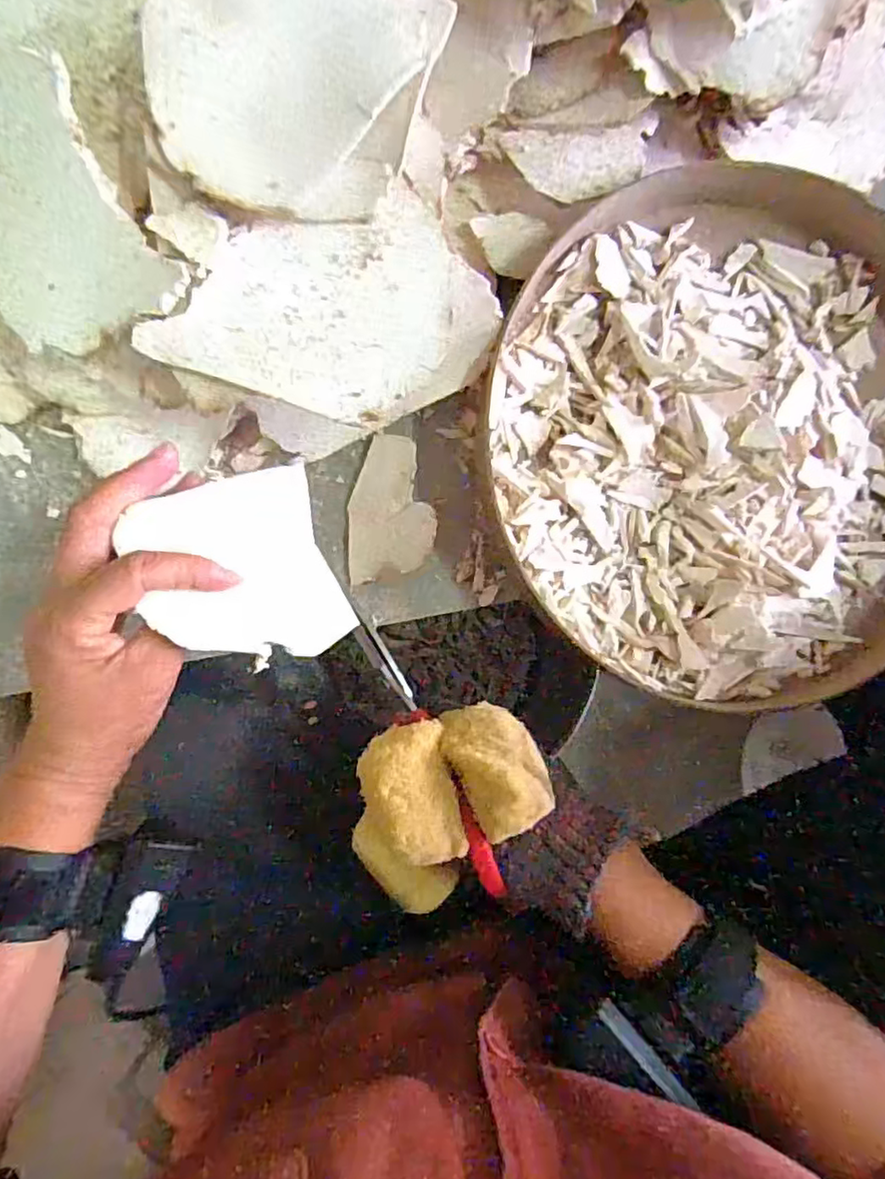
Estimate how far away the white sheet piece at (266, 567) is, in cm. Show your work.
Edges: (134, 611), (318, 546)
True size ≈ 9.5 cm
Size in pixels = √((318 - 134)² + (611 - 546)²) = 195 px
Focal length ≈ 630 px
Distance from the camera = focal length · true size / size in pixels = 630 · 9.5 / 195 = 30.7 cm
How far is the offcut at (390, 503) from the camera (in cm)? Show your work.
Edges: (391, 433), (391, 578)
True size ≈ 8.4 cm
Size in pixels = 578 - 433 = 145 px
Distance from the camera = focal length · true size / size in pixels = 630 · 8.4 / 145 = 36.5 cm
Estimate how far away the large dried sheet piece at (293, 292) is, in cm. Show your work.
Edges: (152, 360), (484, 276)
True size ≈ 15.9 cm
Size in pixels = √((484 - 152)² + (360 - 276)²) = 342 px
Distance from the camera = focal length · true size / size in pixels = 630 · 15.9 / 342 = 29.3 cm
